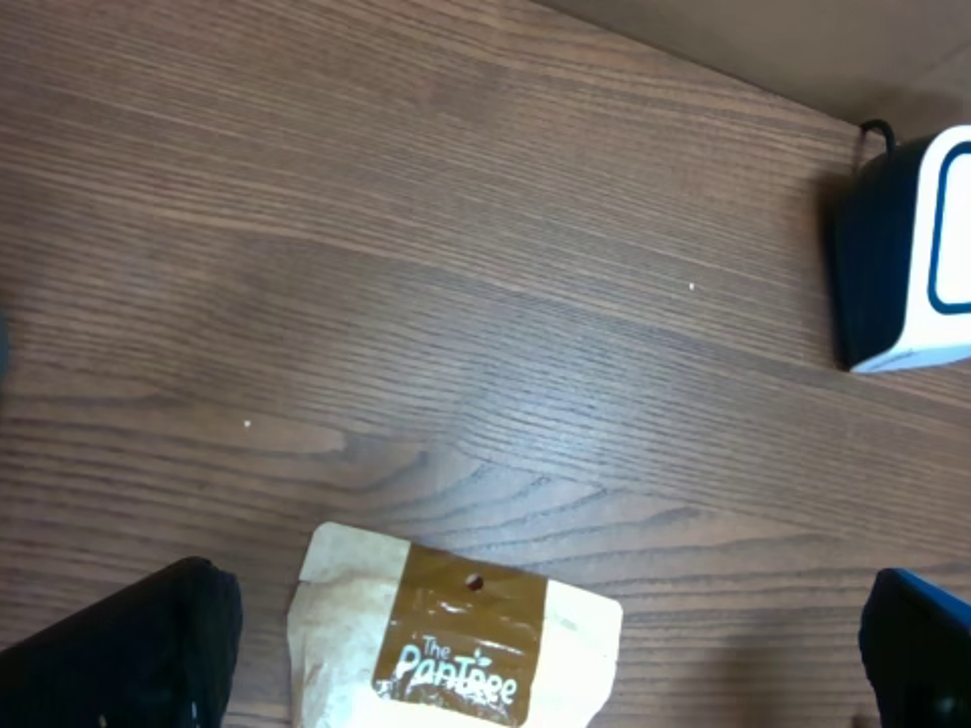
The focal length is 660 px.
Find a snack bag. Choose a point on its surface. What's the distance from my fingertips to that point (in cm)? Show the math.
Where the fingertips would meet: pixel (538, 597), depth ≈ 9.5 cm
Snack bag: pixel (446, 640), depth ≈ 28.6 cm
Forward = object depth − fingertip depth = 28.6 − 9.5 = 19.1 cm
Right of the fingertips ≈ -4.2 cm
Down from the fingertips ≈ 8.6 cm
Straight-line distance = √(forward² + right² + down²) = √(19.1² + (-4.2)² + 8.6²) = 21.4 cm
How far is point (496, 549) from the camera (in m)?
0.322
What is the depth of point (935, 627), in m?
0.079
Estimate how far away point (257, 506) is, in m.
0.296
